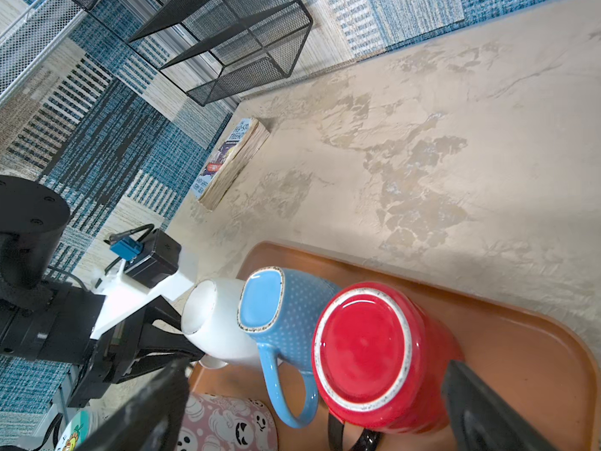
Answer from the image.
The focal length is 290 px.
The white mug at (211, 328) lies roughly 19.2 centimetres from the fingertips.
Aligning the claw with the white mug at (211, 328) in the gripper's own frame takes 9.1 centimetres left and 11.3 centimetres down.
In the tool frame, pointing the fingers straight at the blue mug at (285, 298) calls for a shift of 2.1 centimetres left and 6.4 centimetres down.
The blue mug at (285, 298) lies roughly 12.7 centimetres from the fingertips.
